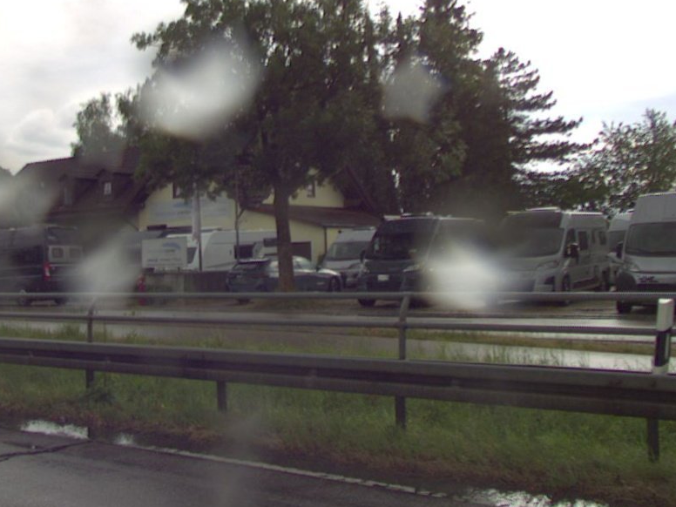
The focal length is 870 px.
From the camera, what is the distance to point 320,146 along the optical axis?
22.4 meters

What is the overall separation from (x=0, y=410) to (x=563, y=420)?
18.9 ft

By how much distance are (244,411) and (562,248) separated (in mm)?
17693

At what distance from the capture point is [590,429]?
26.7 ft

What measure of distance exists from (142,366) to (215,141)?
599 inches

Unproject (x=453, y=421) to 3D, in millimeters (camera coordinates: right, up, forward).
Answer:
(1029, -1511, 8404)

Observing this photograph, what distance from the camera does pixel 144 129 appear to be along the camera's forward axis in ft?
245

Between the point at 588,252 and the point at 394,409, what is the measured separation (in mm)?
18057

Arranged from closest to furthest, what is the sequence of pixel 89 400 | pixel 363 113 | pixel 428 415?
pixel 428 415, pixel 89 400, pixel 363 113

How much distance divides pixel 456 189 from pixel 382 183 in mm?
4494

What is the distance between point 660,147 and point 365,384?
196 feet

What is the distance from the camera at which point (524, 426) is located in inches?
324

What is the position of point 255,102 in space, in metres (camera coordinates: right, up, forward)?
(-2.15, 3.80, 22.59)

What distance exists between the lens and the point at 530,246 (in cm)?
2558

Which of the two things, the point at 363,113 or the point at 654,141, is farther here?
the point at 654,141

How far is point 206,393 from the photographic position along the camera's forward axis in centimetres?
967

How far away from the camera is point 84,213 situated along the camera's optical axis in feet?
147

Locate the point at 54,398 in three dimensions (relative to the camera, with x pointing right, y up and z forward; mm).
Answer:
(-3285, -1648, 9716)

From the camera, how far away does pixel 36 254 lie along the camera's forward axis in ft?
100

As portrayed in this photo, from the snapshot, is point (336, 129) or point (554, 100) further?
point (554, 100)

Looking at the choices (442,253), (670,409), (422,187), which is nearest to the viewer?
(670,409)

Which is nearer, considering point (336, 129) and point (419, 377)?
point (419, 377)

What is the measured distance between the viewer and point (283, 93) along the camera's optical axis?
2301 cm
